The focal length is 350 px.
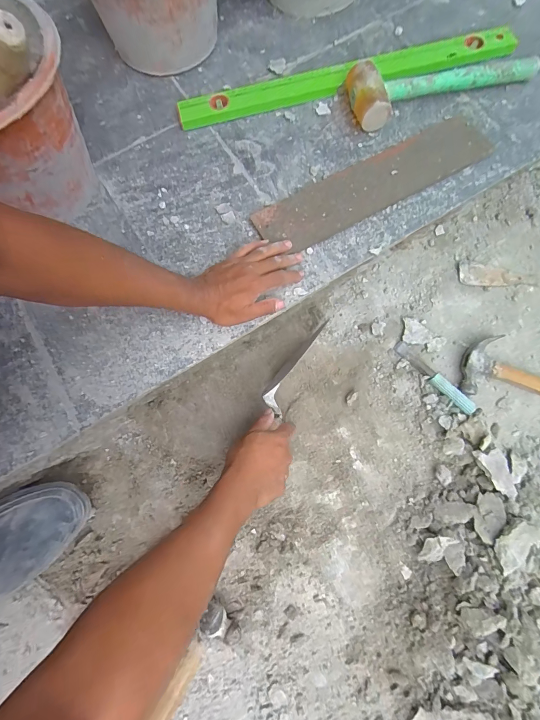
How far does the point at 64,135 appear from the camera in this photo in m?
0.46

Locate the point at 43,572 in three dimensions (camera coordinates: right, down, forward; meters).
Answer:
(-0.308, 0.289, 0.474)

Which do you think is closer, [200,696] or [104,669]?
[104,669]

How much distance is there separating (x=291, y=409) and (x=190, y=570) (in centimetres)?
29.6

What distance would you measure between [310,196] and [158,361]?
338 millimetres

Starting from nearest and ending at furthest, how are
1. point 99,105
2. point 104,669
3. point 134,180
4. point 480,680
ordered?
1. point 104,669
2. point 480,680
3. point 134,180
4. point 99,105

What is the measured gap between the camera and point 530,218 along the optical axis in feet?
2.12

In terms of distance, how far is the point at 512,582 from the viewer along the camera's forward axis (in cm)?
46.4

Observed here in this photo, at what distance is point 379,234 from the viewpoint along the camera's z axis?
1.726 feet

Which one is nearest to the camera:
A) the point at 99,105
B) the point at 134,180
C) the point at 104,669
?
the point at 104,669

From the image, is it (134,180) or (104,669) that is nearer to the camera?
(104,669)

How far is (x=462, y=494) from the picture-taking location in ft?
1.71

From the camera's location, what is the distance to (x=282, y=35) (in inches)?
25.48

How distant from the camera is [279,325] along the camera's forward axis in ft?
1.93

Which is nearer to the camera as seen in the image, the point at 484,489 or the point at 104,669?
the point at 104,669

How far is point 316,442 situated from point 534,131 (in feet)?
2.04

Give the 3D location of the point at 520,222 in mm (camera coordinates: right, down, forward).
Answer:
(465, -255, 645)

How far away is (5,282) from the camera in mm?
278

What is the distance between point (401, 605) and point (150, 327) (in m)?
0.52

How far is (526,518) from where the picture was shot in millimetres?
484

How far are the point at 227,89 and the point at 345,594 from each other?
827 mm

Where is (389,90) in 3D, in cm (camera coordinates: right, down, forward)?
(19.1, -43.2, 55.7)

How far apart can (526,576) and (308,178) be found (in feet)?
2.18
